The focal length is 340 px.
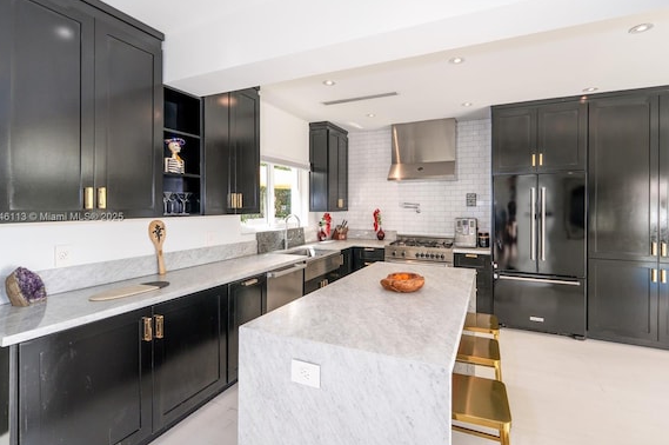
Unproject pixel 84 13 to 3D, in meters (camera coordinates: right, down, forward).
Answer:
(-1.44, -1.21, 2.03)

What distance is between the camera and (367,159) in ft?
18.1

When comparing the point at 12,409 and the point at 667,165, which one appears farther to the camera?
the point at 667,165

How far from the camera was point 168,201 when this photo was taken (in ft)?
8.94

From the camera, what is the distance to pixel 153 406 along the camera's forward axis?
215 centimetres

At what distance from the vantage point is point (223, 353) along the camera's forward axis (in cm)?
268

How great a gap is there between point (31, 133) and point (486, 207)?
468 centimetres

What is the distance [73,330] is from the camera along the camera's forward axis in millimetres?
1734

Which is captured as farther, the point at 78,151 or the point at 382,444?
the point at 78,151

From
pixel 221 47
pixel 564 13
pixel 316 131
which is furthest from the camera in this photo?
pixel 316 131

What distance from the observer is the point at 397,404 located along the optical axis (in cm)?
125

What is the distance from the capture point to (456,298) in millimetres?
2003

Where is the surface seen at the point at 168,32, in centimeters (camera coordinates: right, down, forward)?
(-117, -135, 247)

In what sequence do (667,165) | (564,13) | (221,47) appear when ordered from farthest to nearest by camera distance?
(667,165)
(221,47)
(564,13)

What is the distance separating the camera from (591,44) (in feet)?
8.04

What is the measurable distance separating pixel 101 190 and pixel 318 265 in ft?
7.37

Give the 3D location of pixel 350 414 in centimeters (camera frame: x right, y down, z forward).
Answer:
(7, 74, 133)

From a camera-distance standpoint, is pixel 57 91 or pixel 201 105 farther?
pixel 201 105

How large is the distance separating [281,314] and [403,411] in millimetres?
750

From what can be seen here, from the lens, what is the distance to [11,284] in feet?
6.21

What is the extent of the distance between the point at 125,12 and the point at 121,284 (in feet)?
5.79

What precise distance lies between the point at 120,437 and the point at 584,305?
434cm

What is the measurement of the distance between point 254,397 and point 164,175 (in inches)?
74.1
